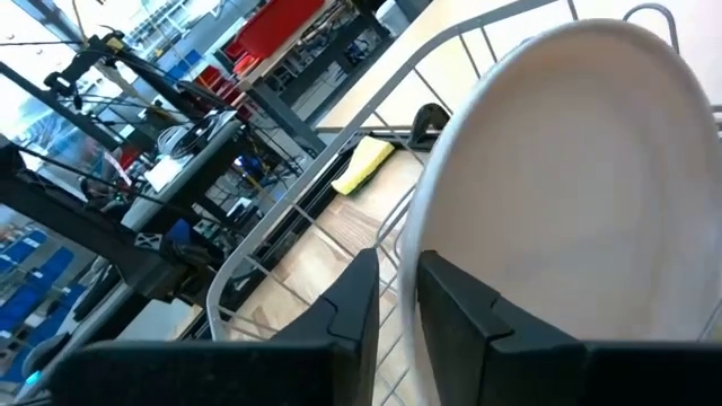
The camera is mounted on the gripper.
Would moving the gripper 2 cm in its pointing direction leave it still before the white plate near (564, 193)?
yes
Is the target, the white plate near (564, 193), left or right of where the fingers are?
right
